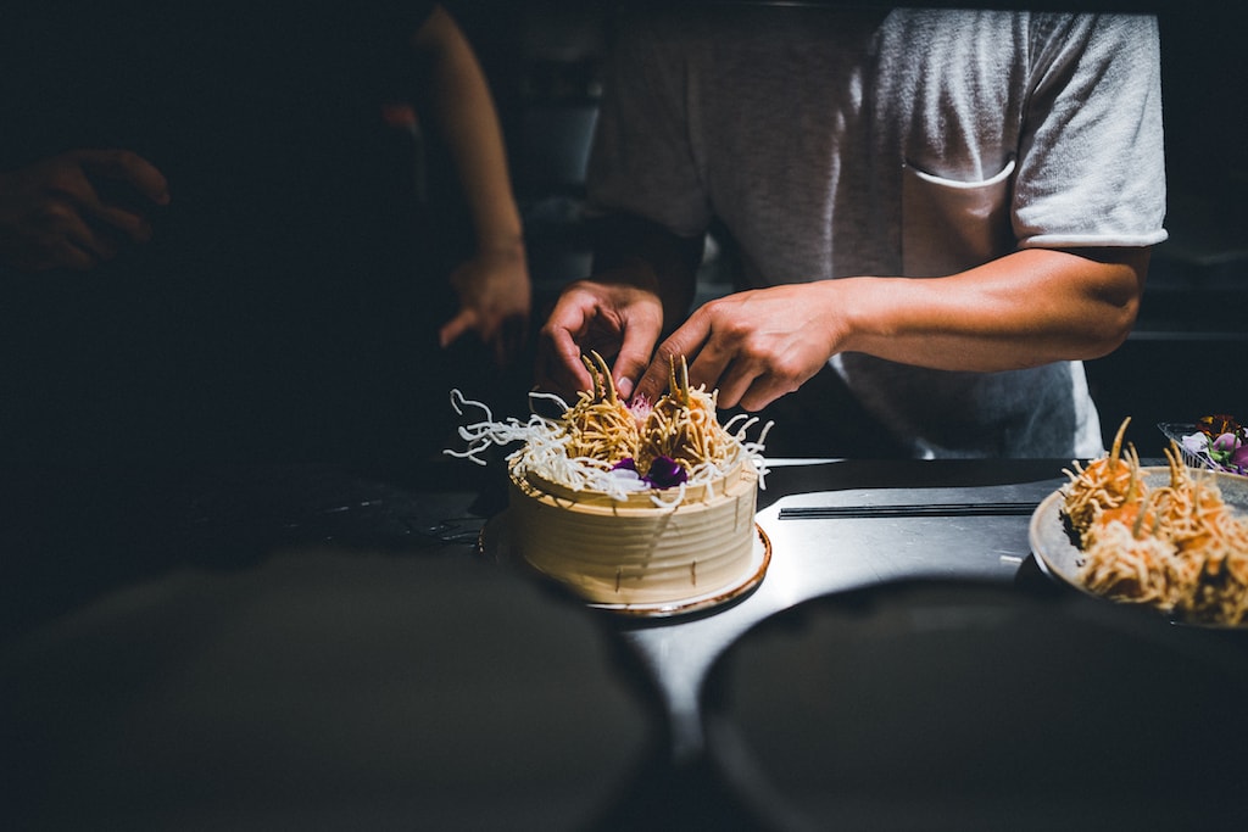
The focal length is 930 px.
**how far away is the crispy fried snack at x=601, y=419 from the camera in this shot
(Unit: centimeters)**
It's roughly 60.1 centimeters from the lens.

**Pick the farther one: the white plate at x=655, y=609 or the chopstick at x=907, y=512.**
The chopstick is the farther one.

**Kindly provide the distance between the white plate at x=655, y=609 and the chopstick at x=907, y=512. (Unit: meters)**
Estimated: 0.242 meters.

